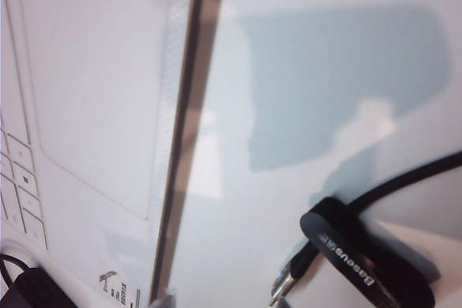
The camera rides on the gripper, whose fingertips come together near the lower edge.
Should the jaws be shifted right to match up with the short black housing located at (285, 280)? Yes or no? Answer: Yes.
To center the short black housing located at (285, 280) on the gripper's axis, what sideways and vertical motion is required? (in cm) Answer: 1.9 cm to the right; 2.8 cm down.
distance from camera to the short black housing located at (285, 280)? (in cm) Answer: 13.7 cm.
